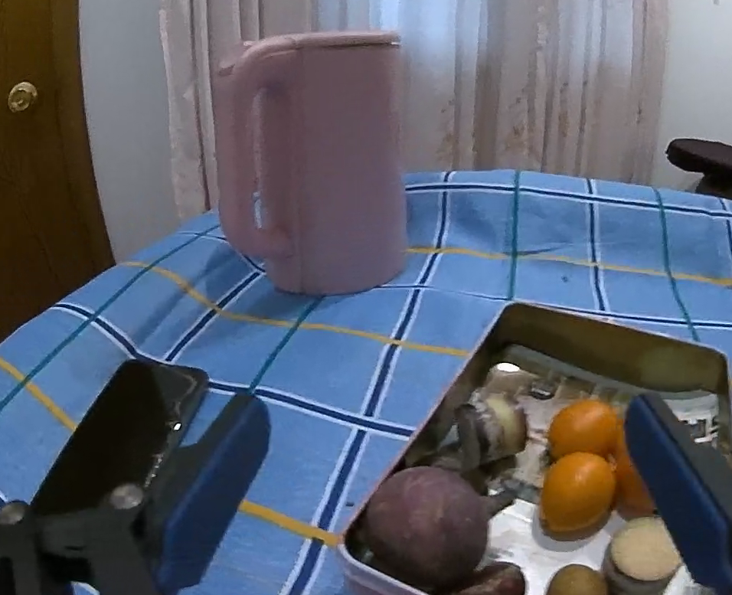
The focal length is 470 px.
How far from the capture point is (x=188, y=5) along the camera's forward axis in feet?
2.276

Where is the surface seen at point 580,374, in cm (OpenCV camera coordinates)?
(13.8, 5.2, 27.9)

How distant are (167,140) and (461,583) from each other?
37.51 inches

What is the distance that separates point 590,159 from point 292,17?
5.038 feet

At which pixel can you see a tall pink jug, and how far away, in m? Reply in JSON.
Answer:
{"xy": [321, 159], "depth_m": 0.348}

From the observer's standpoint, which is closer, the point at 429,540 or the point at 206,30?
the point at 429,540

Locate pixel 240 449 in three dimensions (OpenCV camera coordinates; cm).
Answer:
(-2.9, 3.4, 9.8)

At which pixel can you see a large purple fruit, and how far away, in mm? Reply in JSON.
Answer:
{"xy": [428, 527], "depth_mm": 146}

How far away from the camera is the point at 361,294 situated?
40.0 cm

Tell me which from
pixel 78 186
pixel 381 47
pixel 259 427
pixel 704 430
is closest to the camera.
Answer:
pixel 259 427

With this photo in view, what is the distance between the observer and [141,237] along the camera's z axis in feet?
3.094

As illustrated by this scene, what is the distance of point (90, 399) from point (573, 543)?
30.0 cm

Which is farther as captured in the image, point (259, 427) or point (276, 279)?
point (276, 279)

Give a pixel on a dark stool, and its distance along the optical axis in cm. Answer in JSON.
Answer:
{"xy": [727, 163], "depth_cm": 153.1}

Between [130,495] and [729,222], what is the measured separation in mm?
523

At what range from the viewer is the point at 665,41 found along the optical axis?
5.974 ft

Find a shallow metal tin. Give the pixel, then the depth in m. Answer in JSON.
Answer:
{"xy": [612, 335], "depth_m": 0.257}

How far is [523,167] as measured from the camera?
4.620 feet

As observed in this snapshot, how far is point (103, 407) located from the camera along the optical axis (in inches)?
10.65

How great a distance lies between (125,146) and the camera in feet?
2.753

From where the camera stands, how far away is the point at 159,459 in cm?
23.8
